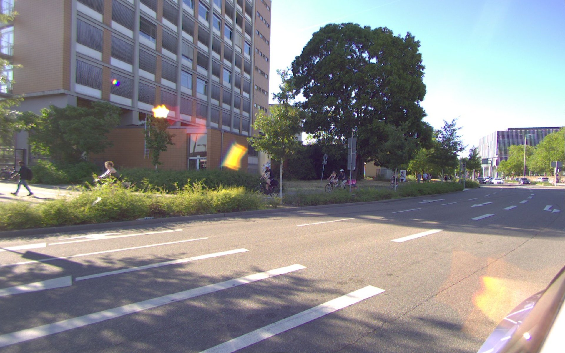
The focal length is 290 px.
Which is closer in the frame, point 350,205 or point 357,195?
point 350,205

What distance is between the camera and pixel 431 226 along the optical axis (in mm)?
8867

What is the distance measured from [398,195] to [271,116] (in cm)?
1131

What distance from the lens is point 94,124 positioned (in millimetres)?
23954

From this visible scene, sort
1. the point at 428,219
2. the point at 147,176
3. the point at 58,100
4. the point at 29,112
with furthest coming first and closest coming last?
the point at 58,100 → the point at 29,112 → the point at 147,176 → the point at 428,219

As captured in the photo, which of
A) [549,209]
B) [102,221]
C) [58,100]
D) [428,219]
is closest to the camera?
[102,221]

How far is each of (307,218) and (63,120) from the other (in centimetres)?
2216

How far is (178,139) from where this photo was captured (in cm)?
2668

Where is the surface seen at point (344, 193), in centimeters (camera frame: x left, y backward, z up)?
(-357, -1594, -106)

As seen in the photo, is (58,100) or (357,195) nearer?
(357,195)

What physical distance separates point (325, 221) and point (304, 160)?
30482 mm

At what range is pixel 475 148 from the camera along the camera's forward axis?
43942mm

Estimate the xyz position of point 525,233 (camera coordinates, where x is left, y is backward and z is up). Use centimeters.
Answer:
(-673, -796, -158)

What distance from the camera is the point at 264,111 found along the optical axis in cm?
1366

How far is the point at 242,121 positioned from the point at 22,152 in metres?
35.3

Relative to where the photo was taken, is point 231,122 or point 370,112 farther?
point 231,122

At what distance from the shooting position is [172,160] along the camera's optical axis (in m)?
26.8

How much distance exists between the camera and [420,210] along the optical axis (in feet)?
44.2

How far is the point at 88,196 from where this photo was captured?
31.1 feet

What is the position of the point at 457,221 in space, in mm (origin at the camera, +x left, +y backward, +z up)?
(-6042, -9869, -1584)

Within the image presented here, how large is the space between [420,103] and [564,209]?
2097 cm

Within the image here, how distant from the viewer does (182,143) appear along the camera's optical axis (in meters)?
26.5

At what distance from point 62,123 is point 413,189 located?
27.6 meters
